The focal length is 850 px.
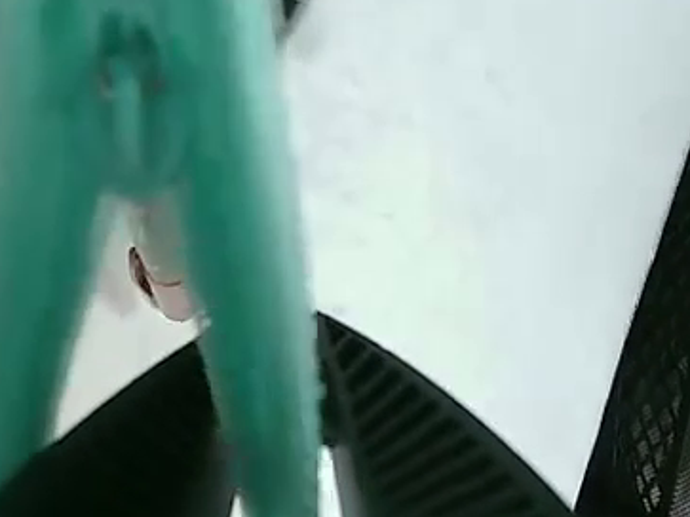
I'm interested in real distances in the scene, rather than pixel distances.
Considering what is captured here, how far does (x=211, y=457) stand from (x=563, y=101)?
1.126 feet

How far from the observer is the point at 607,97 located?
0.435 m

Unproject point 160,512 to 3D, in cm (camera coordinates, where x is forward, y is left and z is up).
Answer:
(9.6, 2.0, -2.8)

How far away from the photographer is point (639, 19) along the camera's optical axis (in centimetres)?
43.9

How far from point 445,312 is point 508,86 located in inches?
4.21

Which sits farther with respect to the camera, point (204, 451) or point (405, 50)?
point (405, 50)

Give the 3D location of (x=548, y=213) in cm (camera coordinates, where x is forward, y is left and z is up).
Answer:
(42.3, -10.1, 2.2)

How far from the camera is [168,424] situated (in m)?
0.111

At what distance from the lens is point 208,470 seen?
10.7 centimetres

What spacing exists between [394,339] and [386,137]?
88 millimetres

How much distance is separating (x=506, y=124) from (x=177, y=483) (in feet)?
1.044

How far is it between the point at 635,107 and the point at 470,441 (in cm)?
38.5

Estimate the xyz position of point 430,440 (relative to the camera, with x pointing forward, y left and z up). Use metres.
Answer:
(0.107, -0.011, -0.023)

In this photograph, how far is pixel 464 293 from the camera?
0.396 m

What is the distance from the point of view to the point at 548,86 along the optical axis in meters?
0.405

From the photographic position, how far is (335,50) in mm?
325

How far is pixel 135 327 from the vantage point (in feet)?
0.954

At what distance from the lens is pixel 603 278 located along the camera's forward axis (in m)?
0.462

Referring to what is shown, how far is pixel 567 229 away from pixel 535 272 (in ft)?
0.099
